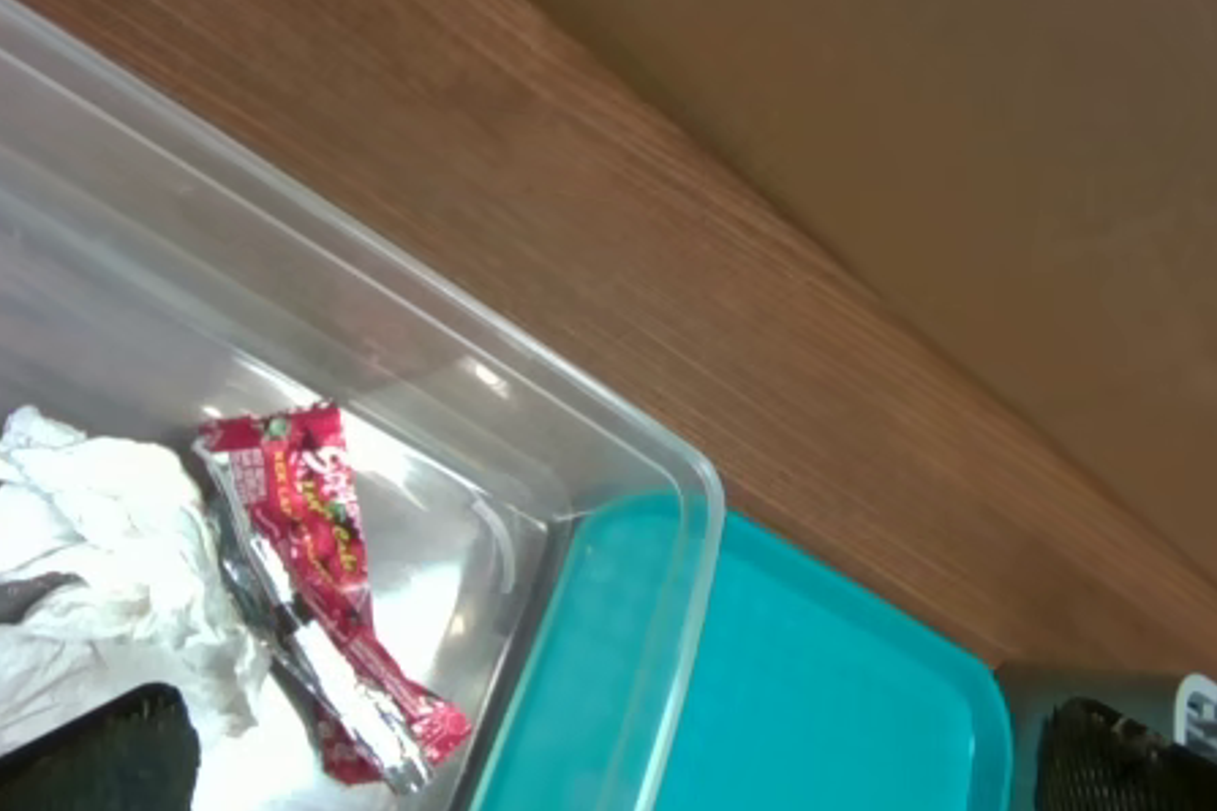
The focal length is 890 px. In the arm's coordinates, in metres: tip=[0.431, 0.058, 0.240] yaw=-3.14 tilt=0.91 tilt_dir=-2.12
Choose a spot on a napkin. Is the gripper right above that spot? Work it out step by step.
Napkin: pixel (72, 570)
Where the gripper would land: (212, 691)
Offset right in the picture ≈ -0.044 m
Offset up in the picture ≈ 0.035 m
Picture right, in the arm's axes = (cos(yaw), sin(yaw)) = (cos(-3.14), sin(-3.14)) = (-1.000, -0.002)
Picture up, in the arm's axes = (-sin(yaw), cos(yaw)) = (0.002, -1.000)
Move = offset right × picture right + offset up × picture up = -0.044 × (-1.000, -0.002) + 0.035 × (0.002, -1.000) = (0.044, -0.035) m
Target = tip + move = (0.431, 0.058) + (0.044, -0.035) = (0.475, 0.023) m
Length of the move = √(0.044² + (-0.035)²) = 0.056 m
Lined up (within 0.02 m)? 0.056 ≥ 0.02, so no
